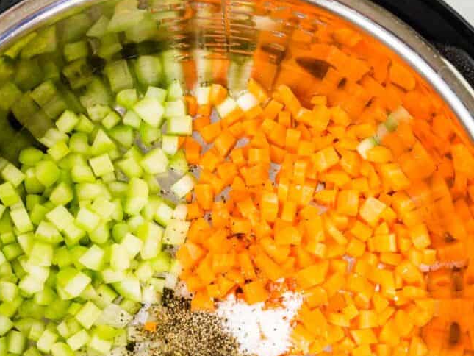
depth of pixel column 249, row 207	0.510 meters.
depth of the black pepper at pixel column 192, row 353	0.513 meters.
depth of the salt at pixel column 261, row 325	0.513 meters.
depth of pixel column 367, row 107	0.496 meters.
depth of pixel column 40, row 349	0.512 meters.
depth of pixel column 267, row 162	0.514 meters.
